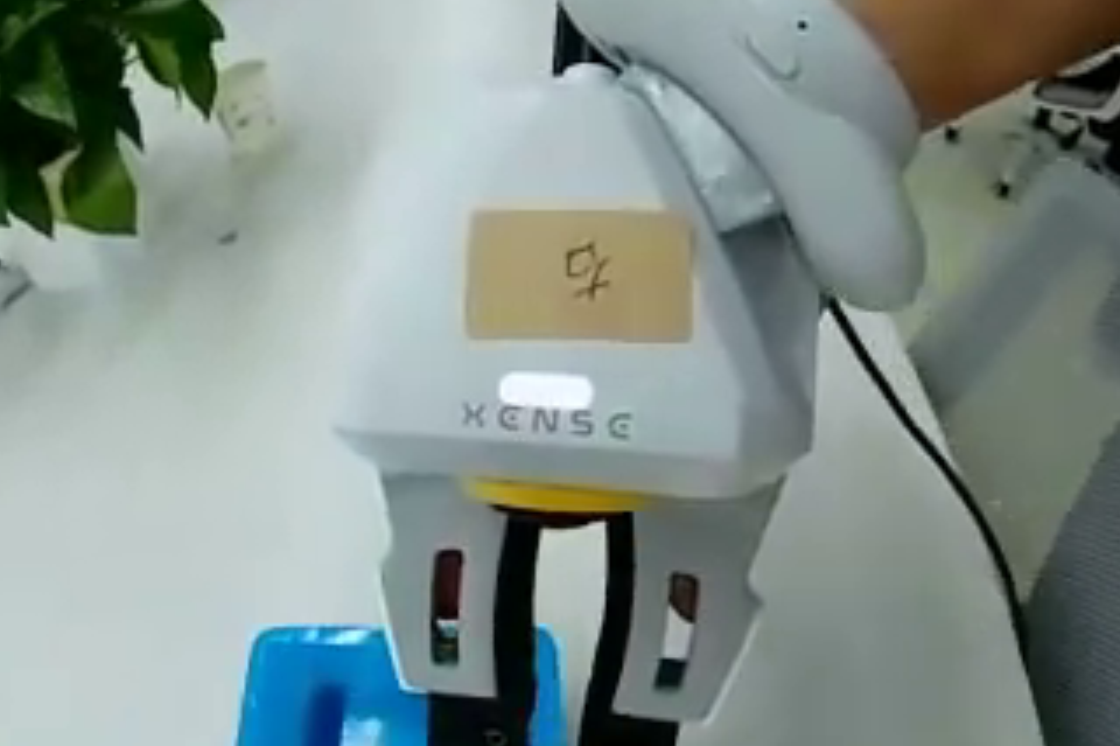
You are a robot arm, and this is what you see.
If I'm looking through this camera, how far away is the tan label seen at (607, 278)?
=> 8cm
